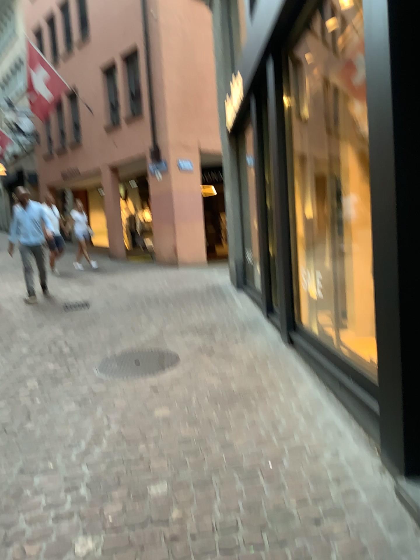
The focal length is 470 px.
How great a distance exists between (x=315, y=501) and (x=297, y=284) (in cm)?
232

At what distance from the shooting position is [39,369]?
3979 millimetres

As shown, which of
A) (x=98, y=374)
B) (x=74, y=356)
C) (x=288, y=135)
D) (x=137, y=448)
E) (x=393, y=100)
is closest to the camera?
(x=393, y=100)

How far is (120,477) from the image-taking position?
88.7 inches

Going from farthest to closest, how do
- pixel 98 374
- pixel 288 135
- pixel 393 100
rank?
pixel 288 135 → pixel 98 374 → pixel 393 100

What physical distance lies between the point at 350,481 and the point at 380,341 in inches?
24.7

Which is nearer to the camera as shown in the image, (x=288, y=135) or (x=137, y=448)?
(x=137, y=448)

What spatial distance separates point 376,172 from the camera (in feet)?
6.23

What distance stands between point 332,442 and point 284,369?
1.09m

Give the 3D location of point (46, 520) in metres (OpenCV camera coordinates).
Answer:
(-0.69, 1.05, 1.99)

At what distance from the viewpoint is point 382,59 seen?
185 cm

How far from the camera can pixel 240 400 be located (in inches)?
118

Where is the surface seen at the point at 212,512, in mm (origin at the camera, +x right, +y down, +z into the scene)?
(13, 989, 1938)

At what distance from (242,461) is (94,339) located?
2.85m

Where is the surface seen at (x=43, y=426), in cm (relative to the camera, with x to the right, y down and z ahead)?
(-102, 94, 288)

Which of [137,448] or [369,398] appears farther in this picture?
[137,448]

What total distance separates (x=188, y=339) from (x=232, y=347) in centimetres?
57

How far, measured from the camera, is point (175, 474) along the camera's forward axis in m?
2.23

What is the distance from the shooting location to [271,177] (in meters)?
4.05

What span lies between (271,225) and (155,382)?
168 centimetres

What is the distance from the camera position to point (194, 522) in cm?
188

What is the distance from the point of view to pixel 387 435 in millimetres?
2062

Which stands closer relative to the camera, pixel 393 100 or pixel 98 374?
pixel 393 100
